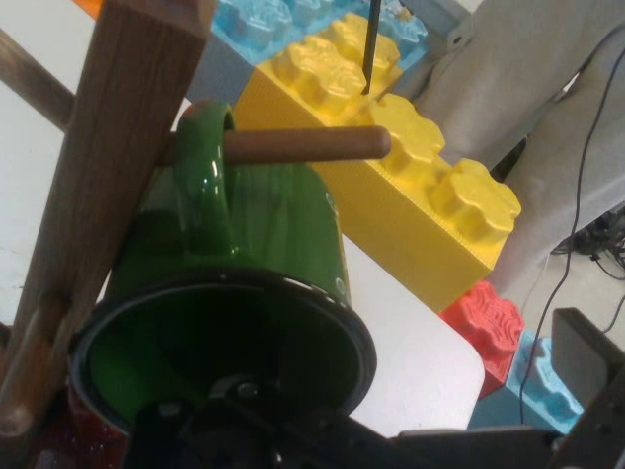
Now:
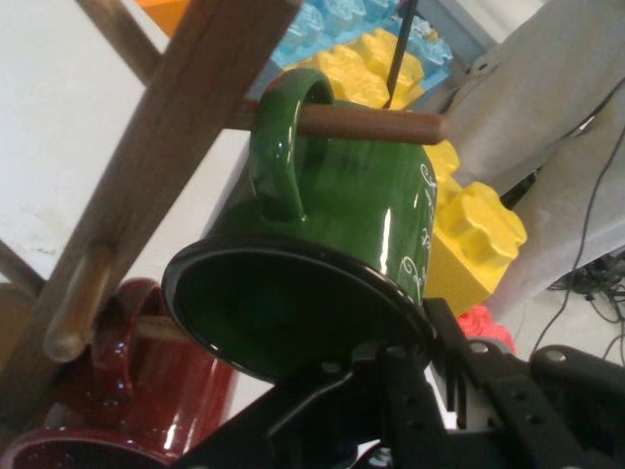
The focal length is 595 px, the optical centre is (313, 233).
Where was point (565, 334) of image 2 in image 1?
[573, 296]
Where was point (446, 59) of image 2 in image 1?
[421, 36]
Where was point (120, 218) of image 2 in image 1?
[67, 268]
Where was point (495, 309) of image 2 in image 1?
[500, 282]
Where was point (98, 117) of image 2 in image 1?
hidden
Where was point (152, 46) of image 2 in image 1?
[64, 91]
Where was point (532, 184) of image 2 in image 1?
[522, 152]
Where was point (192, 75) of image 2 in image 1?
[108, 119]
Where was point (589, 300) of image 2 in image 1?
[595, 260]
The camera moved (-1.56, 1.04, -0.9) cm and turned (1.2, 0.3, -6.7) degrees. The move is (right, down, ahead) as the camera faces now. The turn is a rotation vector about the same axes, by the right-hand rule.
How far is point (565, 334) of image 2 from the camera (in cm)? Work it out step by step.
In image 1: (573, 296)
Lens distortion: small
Corrected for the turn = (573, 296) rotated by (-1.2, -0.3, 6.7) degrees = (560, 338)
Disparity in x = 560 - 565 = -5 px, too small to triangulate
Estimated depth ≈ 175.2 cm
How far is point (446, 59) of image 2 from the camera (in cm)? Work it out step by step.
In image 1: (421, 36)
Lens distortion: small
Corrected for the turn = (421, 36) rotated by (-1.2, -0.3, 6.7) degrees = (438, 64)
Disparity in x = 438 - 446 = -8 px, too small to triangulate
Estimated depth ≈ 109.1 cm
